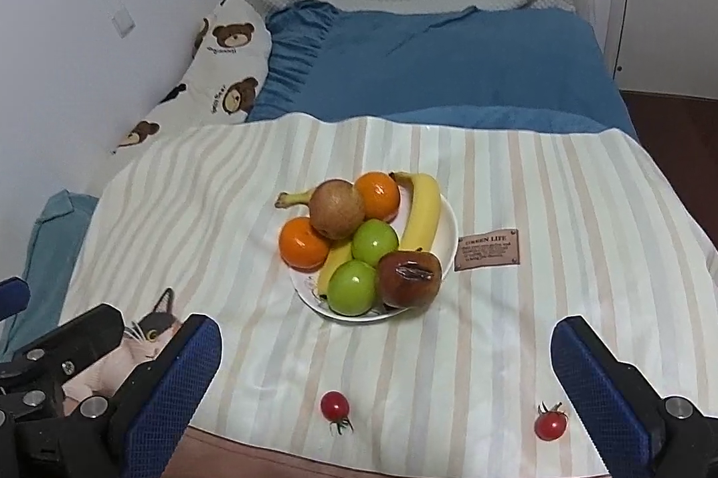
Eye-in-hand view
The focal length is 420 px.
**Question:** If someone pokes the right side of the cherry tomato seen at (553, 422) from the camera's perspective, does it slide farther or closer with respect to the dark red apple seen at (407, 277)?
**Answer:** Closer.

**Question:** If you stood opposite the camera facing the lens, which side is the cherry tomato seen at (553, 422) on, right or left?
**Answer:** Left.

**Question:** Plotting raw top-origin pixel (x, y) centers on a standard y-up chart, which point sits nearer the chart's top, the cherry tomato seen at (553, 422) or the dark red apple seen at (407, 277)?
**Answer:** The cherry tomato.

